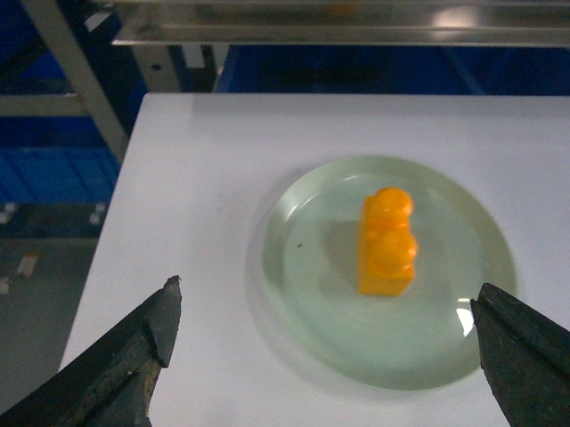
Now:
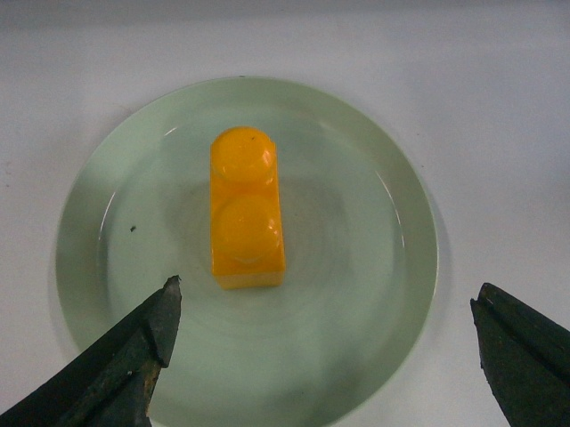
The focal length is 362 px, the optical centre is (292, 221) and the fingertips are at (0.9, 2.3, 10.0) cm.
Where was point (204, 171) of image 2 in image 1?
[347, 214]
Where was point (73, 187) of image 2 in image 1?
[268, 214]
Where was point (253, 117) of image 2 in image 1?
[383, 182]
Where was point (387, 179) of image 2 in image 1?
[478, 234]
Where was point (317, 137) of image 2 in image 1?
[425, 199]
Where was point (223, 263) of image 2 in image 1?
[376, 268]
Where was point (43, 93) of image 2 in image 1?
[243, 154]
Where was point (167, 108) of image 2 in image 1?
[328, 170]
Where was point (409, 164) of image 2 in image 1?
[494, 224]
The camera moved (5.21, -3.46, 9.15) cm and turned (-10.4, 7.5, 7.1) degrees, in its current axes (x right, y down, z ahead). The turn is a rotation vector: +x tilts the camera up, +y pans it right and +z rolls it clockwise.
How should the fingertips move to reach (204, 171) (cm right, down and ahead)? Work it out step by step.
Match in image 1: (347, 214)
Lens distortion: small
With the camera's turn undone = (347, 214) rotated by (10.4, -7.5, -7.1) degrees = (294, 144)
Disparity in x = 294 - 204 = 90 px
Pixels from centre = 294 - 292 = 2 px
Depth = (focal length * move right - pixels from centre * move ahead) / disparity = (362 * 5.21 - 2 * 9.15) / 90 = (1886.02 - 18.3) / 90 = 1867.72 / 90 = 20.8 cm
Right of the camera = (x - centre x) * depth / focal length = (204 - 292) * 20.8 / 362 = -5.1 cm
Down from the camera = (y - centre y) * depth / focal length = (171 - 221) * 20.8 / 362 = -2.9 cm
From the fingertips = (right, down, depth) - fingertips = (-5.1, -2.9, 20.8) - (0.9, 2.3, 10.0) = (-6.0, -5.2, 10.8) cm
Would the fingertips close on that exact spot? no
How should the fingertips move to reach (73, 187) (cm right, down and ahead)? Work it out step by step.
Match in image 1: (268, 214)
Lens distortion: small
With the camera's turn undone = (268, 214) rotated by (10.4, -7.5, -7.1) degrees = (214, 153)
Disparity in x = 214 - 73 = 141 px
Pixels from centre = 214 - 292 = -78 px
Depth = (focal length * move right - pixels from centre * move ahead) / disparity = (362 * 5.21 - (-78) * 9.15) / 141 = (1886.02 - (-713.7)) / 141 = 2599.72 / 141 = 18.4 cm
Right of the camera ≈ -11.3 cm
Down from the camera ≈ -1.8 cm
From the fingertips = (right, down, depth) - fingertips = (-11.3, -1.8, 18.4) - (0.9, 2.3, 10.0) = (-12.2, -4.1, 8.4) cm
Would the fingertips close on that exact spot? no
